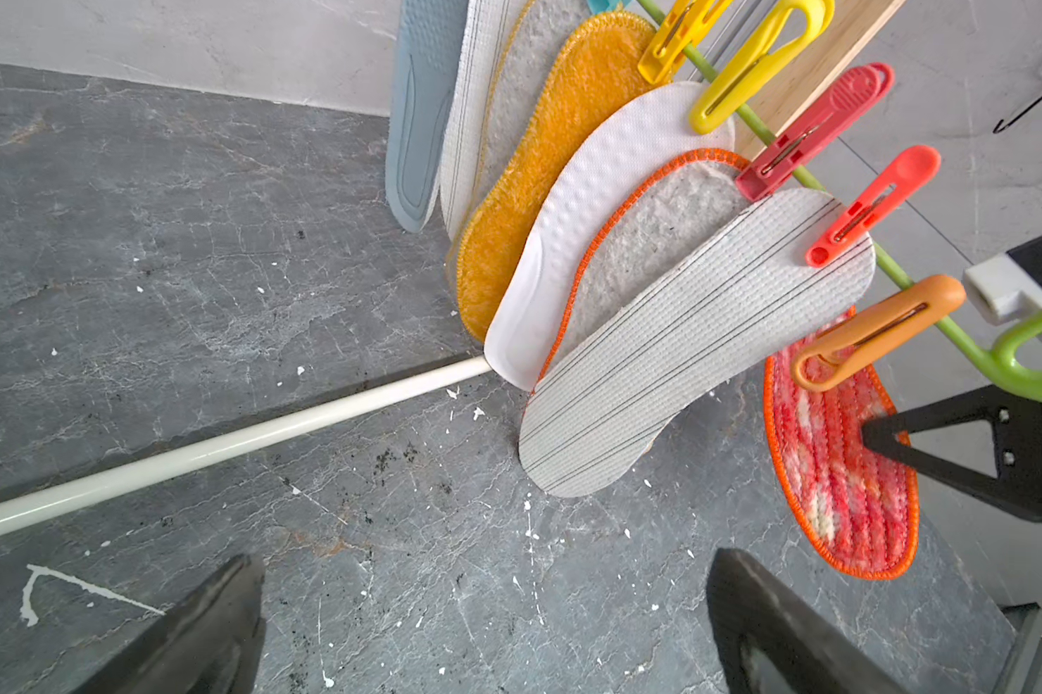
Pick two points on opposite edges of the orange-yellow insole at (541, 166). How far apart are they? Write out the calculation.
Physical span ≈ 20.0 cm
Edge pixels: (457, 293), (640, 18)
Span in pixels = sqrt((640 - 457)^2 + (293 - 18)^2) = 330 px
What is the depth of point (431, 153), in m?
0.362
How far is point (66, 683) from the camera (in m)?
0.205
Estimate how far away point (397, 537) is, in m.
0.293
